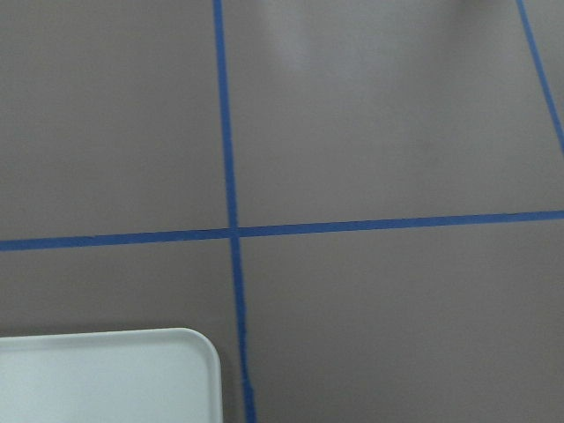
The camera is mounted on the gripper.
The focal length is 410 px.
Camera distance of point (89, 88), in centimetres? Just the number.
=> 40.3
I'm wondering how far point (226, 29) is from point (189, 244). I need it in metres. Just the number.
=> 0.240
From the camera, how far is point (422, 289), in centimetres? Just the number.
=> 41.5
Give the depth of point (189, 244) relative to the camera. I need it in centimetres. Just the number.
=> 38.4
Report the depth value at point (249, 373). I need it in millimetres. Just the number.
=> 366
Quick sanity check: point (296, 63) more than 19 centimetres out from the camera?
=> Yes.
